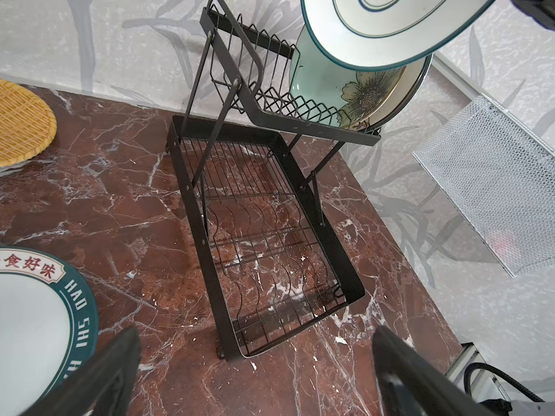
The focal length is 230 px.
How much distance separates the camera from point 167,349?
29.5cm

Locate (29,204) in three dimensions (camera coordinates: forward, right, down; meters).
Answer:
(0.289, -0.342, -0.005)

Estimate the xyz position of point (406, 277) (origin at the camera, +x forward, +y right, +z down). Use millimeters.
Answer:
(696, 357, 185)

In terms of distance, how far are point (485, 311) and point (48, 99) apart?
1091mm

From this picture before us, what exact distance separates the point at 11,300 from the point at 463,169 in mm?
922

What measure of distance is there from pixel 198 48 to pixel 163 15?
0.085 meters

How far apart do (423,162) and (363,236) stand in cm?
24.1

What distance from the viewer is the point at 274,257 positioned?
0.474 m

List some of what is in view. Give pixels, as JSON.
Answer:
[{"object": "pale teal flower plate", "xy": [321, 85]}]

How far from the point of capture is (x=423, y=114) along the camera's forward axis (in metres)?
0.762

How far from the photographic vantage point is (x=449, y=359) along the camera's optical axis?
0.602 m

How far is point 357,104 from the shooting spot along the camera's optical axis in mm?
359

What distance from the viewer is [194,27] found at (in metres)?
0.462

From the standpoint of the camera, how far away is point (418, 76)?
13.24 inches

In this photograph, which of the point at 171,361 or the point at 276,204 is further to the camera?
the point at 276,204

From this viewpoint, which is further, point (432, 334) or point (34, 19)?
point (432, 334)

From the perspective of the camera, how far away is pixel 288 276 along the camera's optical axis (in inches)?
18.42

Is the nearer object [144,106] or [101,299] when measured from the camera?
[101,299]
